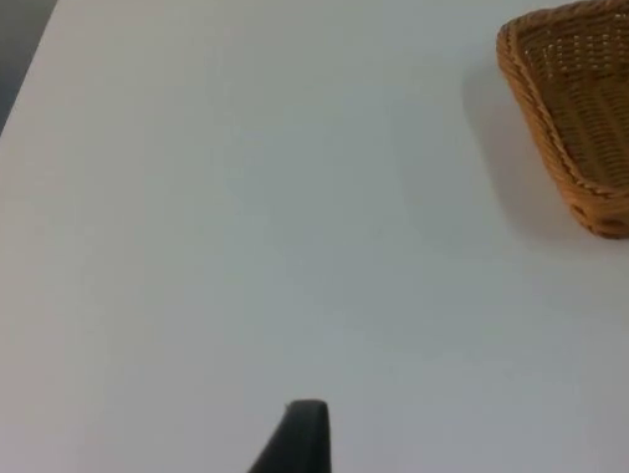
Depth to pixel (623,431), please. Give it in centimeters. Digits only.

40.5

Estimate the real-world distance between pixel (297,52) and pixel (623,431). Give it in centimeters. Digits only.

40.5

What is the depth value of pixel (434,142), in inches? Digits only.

22.3

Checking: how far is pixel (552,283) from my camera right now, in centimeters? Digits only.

47.3

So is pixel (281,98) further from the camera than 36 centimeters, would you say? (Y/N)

Y

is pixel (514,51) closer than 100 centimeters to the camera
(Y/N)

Y

